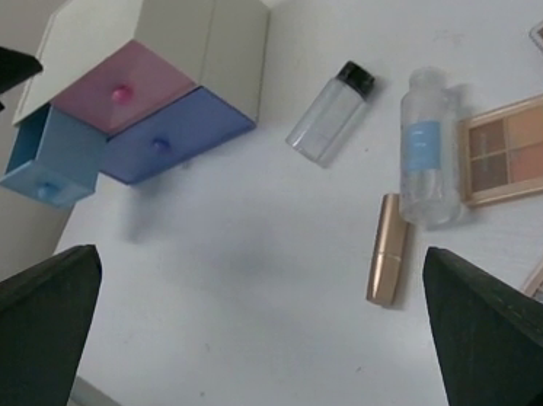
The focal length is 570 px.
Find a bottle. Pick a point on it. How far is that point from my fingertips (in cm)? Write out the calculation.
Where the fingertips would meet: at (258, 261), depth: about 14.9 cm
Bottle: at (431, 200), depth: about 38.0 cm
Forward = object depth - fingertip depth = 38.0 - 14.9 = 23.1 cm
Right of the fingertips: about 10.6 cm
Down from the fingertips: about -1.1 cm
Total distance = sqrt(forward^2 + right^2 + down^2) = sqrt(23.1^2 + 10.6^2 + (-1.1)^2) = 25.4 cm
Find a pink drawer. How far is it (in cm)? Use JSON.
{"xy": [133, 83], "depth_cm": 55.7}
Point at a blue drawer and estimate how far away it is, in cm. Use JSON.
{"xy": [198, 120], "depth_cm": 59.9}
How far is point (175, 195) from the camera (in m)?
0.653
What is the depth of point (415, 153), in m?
0.394
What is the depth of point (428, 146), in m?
0.392
